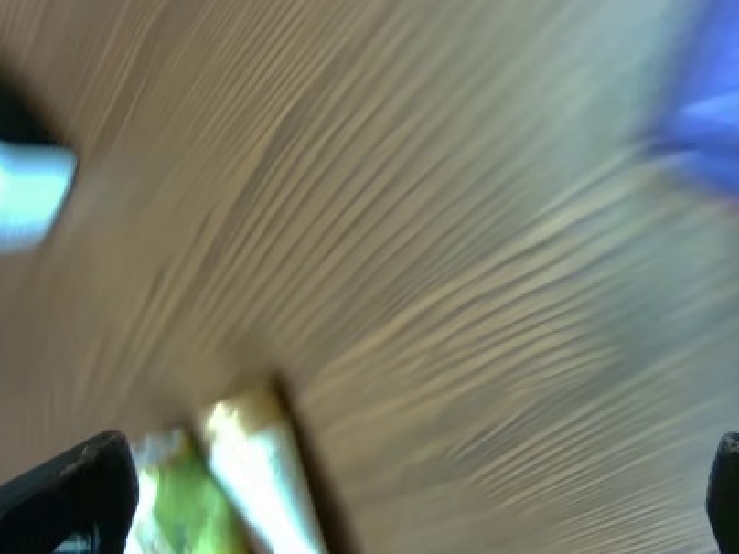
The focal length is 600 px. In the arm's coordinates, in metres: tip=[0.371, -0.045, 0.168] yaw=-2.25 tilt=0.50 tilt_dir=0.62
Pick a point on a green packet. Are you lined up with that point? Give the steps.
Green packet: pixel (187, 536)
Spot straight below the gripper: (620, 221)
Offset right in the picture ≈ -0.259 m
Offset up in the picture ≈ -0.250 m
Picture right, in the arm's axes = (cos(yaw), sin(yaw)) = (cos(-2.25), sin(-2.25)) = (-0.628, -0.778)
Picture up, in the arm's axes = (-sin(yaw), cos(yaw)) = (0.778, -0.628)
Move = offset right × picture right + offset up × picture up = -0.259 × (-0.628, -0.778) + (-0.250) × (0.778, -0.628) = (-0.032, 0.359) m
Goal = tip + move = (0.371, -0.045) + (-0.032, 0.359) = (0.339, 0.314) m
Length of the move = √((-0.032)² + 0.359²) = 0.360 m
Lined up (within 0.02 m)? 0.360 ≥ 0.02, so no
